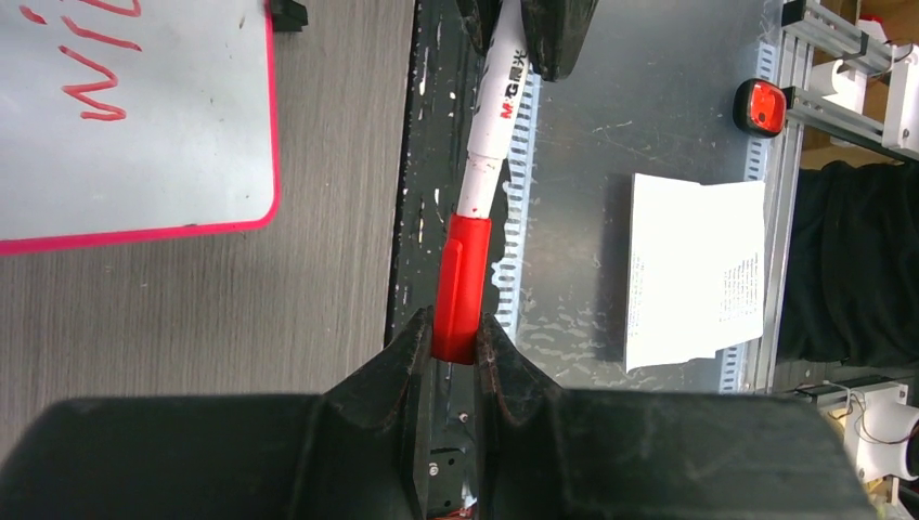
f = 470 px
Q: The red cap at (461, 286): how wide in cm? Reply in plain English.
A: 1.2 centimeters or so.
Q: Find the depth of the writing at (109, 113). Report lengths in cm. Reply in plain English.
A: Estimated at 21.6 centimeters.
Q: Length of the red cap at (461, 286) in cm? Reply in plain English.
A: I'd guess 3.7 centimeters.
